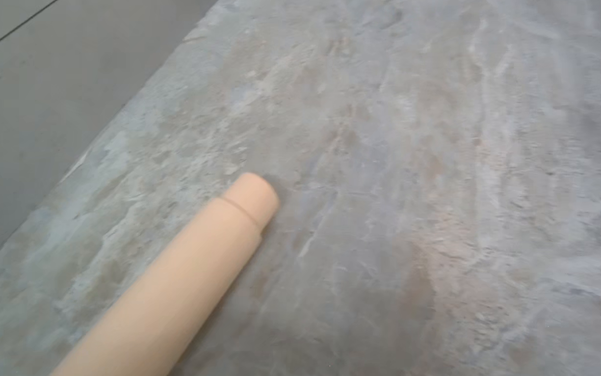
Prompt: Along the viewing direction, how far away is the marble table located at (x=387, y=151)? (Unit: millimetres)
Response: 200

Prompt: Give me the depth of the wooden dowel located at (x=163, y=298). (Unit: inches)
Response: 5

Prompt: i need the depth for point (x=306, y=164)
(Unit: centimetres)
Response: 20

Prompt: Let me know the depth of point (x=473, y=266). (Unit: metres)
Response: 0.15

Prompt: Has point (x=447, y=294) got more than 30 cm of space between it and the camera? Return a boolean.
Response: false

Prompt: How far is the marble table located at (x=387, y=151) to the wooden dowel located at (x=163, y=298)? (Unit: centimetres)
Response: 14

